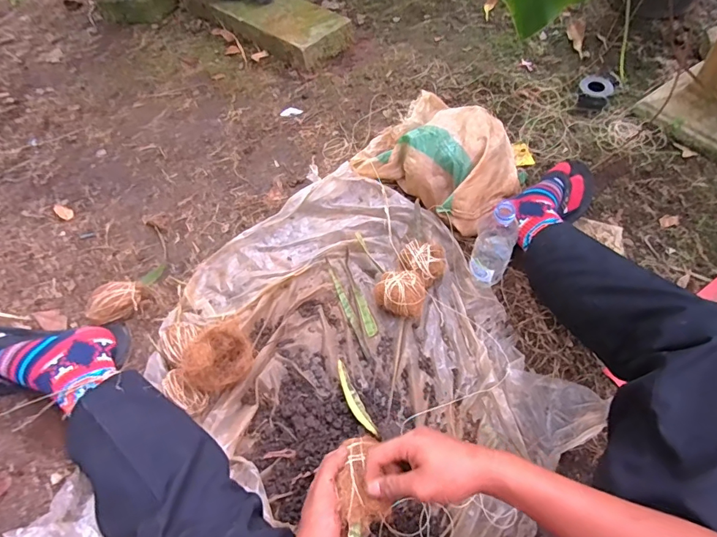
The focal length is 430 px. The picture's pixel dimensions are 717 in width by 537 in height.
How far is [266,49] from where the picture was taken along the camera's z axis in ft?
4.521

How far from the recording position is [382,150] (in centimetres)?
102.0

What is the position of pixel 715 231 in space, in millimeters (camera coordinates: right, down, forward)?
(750, -78, 835)

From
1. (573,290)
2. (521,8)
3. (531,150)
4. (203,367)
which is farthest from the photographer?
(531,150)

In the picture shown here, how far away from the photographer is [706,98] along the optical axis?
969 mm

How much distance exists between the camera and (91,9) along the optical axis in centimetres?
163.7

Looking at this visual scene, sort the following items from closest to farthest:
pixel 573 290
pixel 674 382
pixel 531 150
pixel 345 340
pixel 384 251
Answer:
pixel 674 382 < pixel 573 290 < pixel 345 340 < pixel 384 251 < pixel 531 150

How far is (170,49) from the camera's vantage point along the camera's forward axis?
143.2 cm

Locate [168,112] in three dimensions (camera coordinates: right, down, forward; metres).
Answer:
(-0.515, -0.431, 1.262)

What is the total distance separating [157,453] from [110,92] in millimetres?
1126

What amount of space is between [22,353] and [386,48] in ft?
3.962

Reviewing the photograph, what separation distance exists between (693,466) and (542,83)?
109.5 centimetres

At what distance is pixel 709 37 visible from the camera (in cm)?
126.4

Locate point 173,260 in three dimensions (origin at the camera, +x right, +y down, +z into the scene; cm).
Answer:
(-38.2, -1.7, 96.0)

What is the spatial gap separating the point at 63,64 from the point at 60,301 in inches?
35.80

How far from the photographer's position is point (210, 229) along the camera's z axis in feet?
3.263

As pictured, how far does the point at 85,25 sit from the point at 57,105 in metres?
0.460

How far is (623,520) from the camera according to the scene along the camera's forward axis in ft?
1.186

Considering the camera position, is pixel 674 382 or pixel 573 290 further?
pixel 573 290

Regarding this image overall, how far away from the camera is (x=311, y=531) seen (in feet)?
1.510

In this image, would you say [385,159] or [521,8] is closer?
[521,8]

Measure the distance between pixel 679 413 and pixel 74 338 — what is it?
2.877 ft

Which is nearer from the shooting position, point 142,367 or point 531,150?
point 142,367
